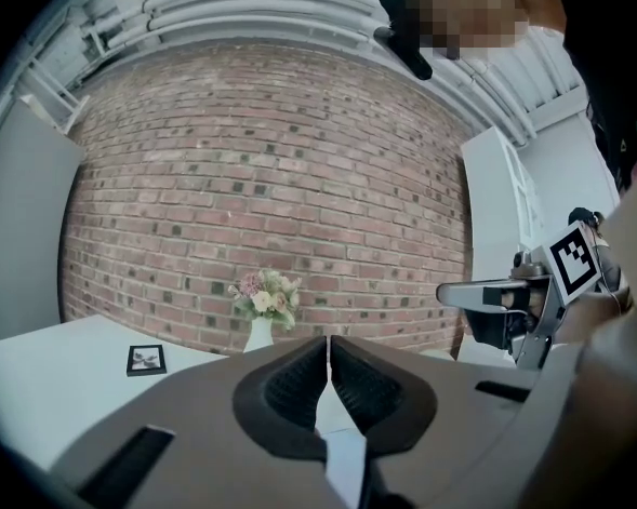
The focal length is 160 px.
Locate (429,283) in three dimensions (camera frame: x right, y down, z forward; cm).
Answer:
(54.0, 14.2, 69.0)

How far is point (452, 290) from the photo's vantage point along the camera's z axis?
156 mm

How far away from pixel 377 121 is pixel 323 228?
679 mm

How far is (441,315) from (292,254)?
2.681 ft

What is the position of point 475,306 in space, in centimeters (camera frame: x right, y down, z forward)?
(17.2, 5.7, 13.1)

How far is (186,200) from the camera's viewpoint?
0.504 m

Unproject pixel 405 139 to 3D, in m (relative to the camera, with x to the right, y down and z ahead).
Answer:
(0.463, -0.633, 0.722)

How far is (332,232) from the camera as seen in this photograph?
23.63 inches

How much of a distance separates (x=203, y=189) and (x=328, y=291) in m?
0.592

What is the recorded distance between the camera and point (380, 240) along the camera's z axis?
642 millimetres

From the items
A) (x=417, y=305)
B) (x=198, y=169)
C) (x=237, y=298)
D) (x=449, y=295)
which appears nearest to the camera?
(x=449, y=295)

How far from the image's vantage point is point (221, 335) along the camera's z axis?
1.639 feet

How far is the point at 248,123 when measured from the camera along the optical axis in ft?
1.838

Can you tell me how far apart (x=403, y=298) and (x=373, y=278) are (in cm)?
18.7

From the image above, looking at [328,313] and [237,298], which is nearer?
[237,298]

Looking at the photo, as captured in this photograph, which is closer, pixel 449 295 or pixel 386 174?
pixel 449 295

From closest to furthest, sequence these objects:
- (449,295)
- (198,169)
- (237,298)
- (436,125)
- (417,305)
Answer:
1. (449,295)
2. (237,298)
3. (198,169)
4. (417,305)
5. (436,125)

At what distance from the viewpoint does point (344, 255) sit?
1.983 feet

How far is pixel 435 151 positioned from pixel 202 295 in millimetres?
1382

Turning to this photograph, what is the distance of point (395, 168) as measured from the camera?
68.8 centimetres

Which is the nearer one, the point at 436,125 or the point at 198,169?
the point at 198,169

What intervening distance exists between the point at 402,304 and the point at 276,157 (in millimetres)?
805

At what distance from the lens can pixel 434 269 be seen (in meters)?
0.701
